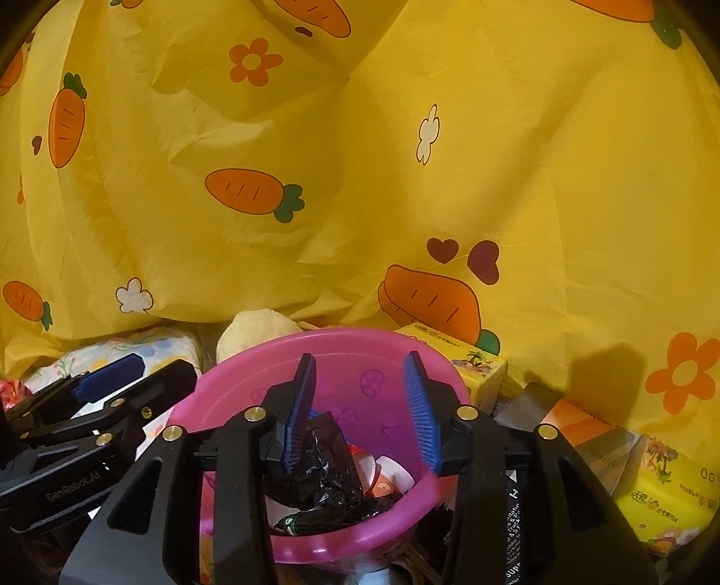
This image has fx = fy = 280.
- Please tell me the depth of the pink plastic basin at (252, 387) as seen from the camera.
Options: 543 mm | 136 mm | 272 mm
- 272 mm
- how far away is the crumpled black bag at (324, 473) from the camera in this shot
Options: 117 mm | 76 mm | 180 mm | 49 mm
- 180 mm
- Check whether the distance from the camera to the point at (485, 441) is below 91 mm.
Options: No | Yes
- Yes
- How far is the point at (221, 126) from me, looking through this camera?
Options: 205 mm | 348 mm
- 348 mm
